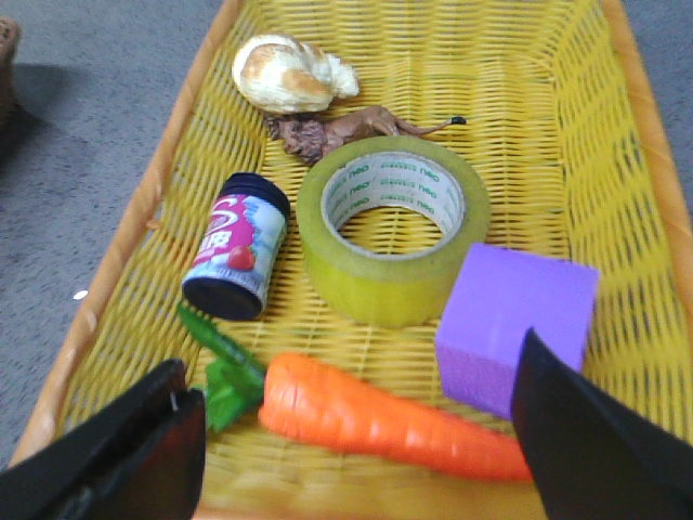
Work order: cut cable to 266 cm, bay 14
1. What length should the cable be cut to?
266 cm
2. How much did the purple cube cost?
The photo can't tell us what the purple cube cost.
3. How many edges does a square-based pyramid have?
Eight edges
4. How far into the scene is the tape at pixel (392, 222), counting from the camera? (in inches) Leave out the unit.
14.3
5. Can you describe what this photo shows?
A yellow woven basket holds a mix of small items, including a toy carrot, a purple cube, a roll of tape and a small container with a colorful label. A brown toy animal and a cream and brown object lie near the far end. Dark gripper fingers reach in from the bottom of the view.
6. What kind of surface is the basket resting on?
It is resting on a grey, speckled surface.
7. Check: point (390, 468) nearer than 18 inches to camera? Answer yes or no.
yes
